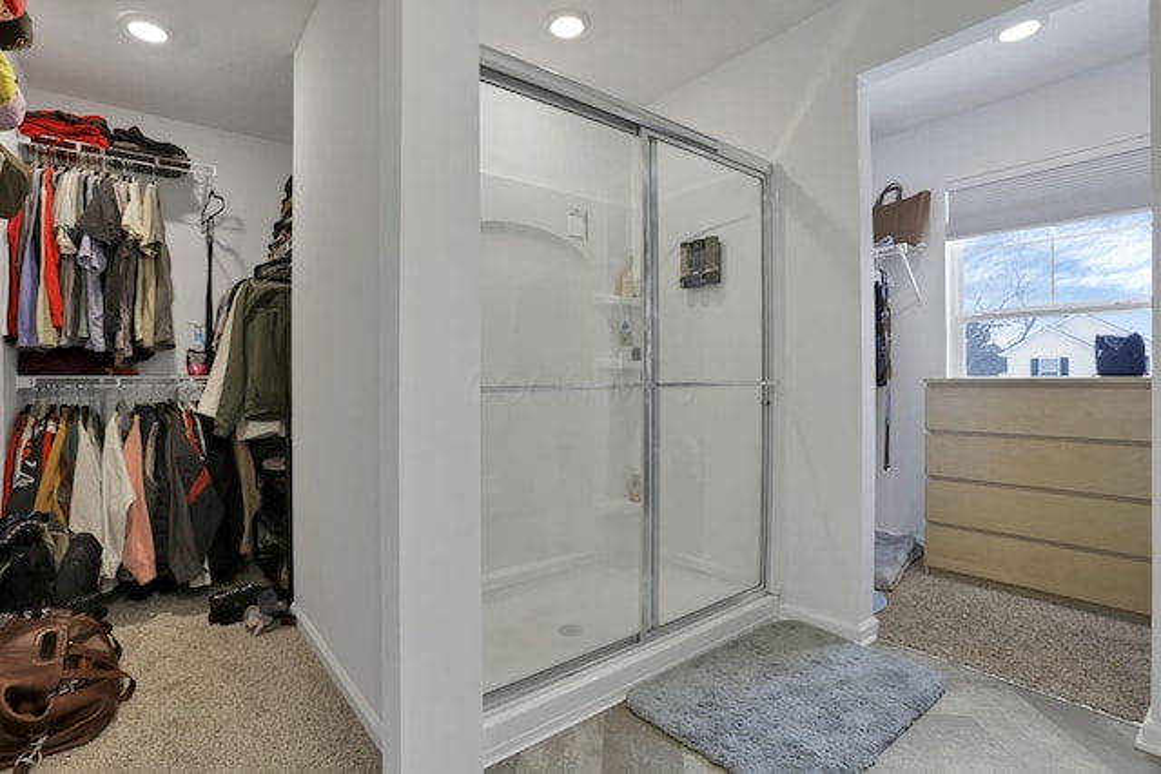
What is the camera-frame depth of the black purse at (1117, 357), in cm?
247.9
